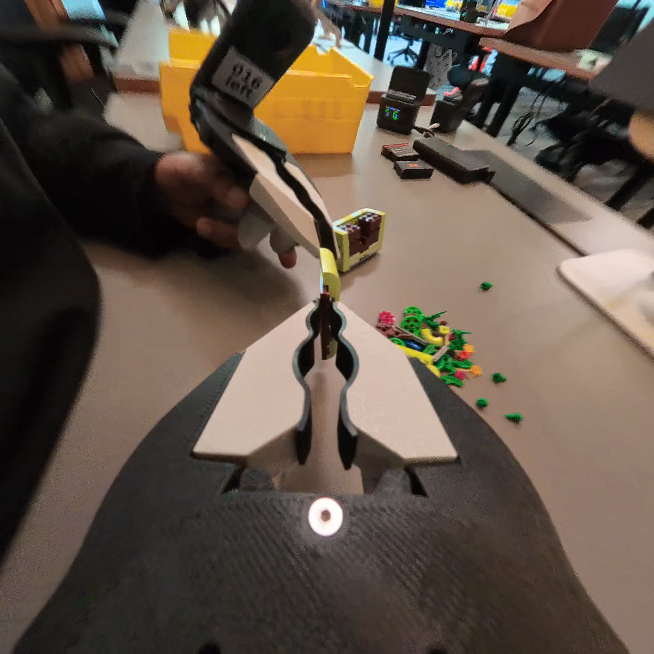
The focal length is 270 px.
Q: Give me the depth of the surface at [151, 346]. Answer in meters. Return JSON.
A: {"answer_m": 0.210}
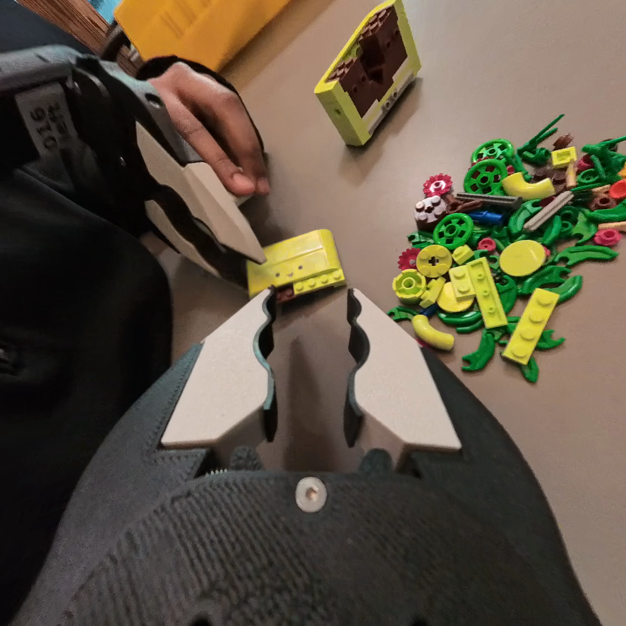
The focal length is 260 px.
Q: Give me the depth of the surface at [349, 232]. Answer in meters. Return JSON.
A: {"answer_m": 0.175}
